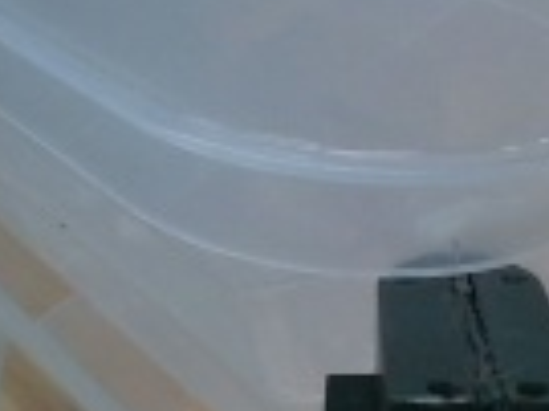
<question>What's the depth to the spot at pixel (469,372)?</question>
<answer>8.5 cm.</answer>
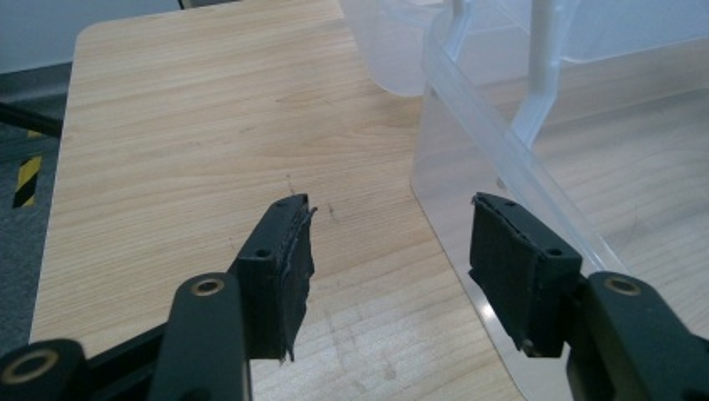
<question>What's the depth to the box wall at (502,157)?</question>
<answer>13.2 cm.</answer>
